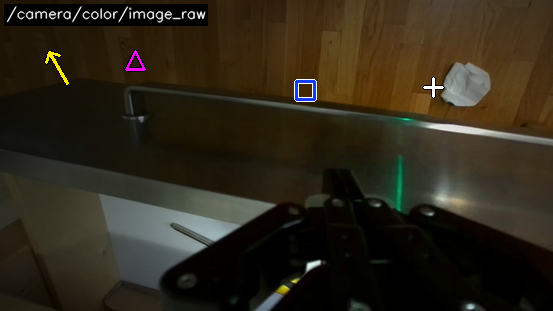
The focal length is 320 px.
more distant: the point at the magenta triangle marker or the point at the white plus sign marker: the point at the magenta triangle marker
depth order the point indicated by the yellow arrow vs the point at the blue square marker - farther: the point indicated by the yellow arrow
